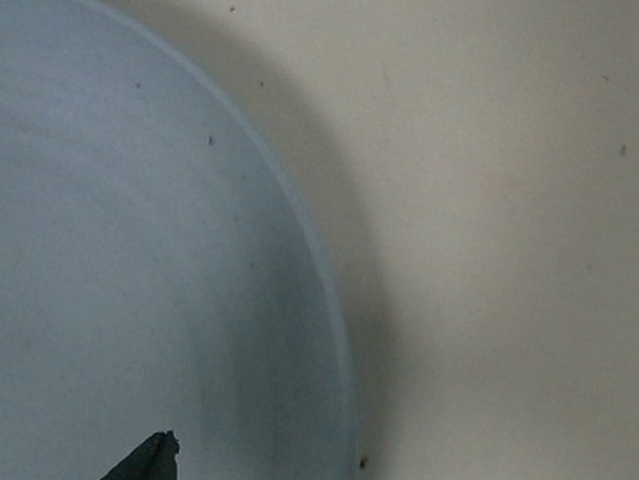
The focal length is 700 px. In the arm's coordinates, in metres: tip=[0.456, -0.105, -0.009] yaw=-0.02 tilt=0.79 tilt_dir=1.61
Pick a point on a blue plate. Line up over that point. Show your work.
Blue plate: at (69, 262)
Where the gripper would land: (426, 448)
Error right in the image ≈ -0.089 m
Error up in the image ≈ 0.043 m
Image right, in the arm's axes = (cos(yaw), sin(yaw)) = (cos(-0.02), sin(-0.02)) = (1.000, -0.020)
Image up, in the arm's axes = (-sin(yaw), cos(yaw)) = (0.020, 1.000)
Move = error right * image right + error up * image up = -0.089 * (1.000, -0.020) + 0.043 * (0.020, 1.000) = (-0.088, 0.045) m
New position = tip + move = (0.456, -0.105) + (-0.088, 0.045) = (0.368, -0.060) m
Distance to move = sqrt((-0.088)^2 + 0.045^2) = 0.099 m
Lined up to begin with (within 0.02 m)? 0.099 >= 0.02, so no
